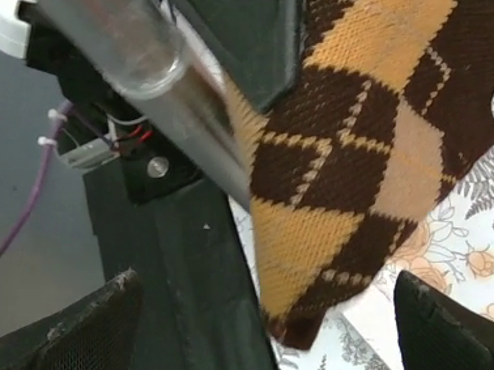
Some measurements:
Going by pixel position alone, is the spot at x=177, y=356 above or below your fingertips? Below
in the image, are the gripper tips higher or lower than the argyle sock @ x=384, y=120 Lower
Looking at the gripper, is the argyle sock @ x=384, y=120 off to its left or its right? Right
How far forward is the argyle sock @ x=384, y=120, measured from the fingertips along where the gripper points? Around 0.016 m
